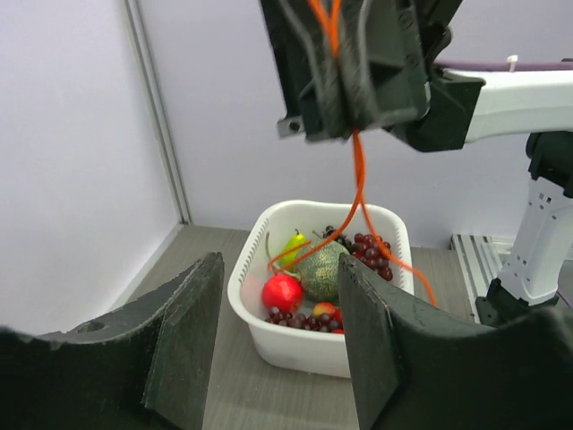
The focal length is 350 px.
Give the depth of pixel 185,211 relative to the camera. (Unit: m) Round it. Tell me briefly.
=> The z-distance from the camera to pixel 185,211 is 1.00 m.
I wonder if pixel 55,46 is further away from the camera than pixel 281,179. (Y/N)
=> N
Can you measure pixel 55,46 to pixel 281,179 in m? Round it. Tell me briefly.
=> Pixel 55,46 and pixel 281,179 are 0.52 m apart.
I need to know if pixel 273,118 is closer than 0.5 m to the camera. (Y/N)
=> N
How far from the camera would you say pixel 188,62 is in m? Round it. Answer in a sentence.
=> The distance from the camera to pixel 188,62 comes out to 0.77 m.
